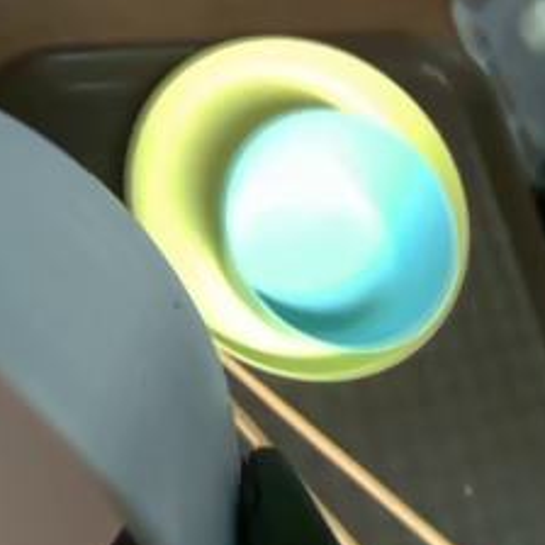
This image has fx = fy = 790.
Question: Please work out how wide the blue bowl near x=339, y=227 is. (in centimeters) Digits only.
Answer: 11.5

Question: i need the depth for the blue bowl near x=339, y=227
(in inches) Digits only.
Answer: 16.8

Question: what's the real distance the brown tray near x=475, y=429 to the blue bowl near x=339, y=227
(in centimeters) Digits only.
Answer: 12.8

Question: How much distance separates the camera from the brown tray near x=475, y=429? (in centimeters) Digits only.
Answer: 41.4

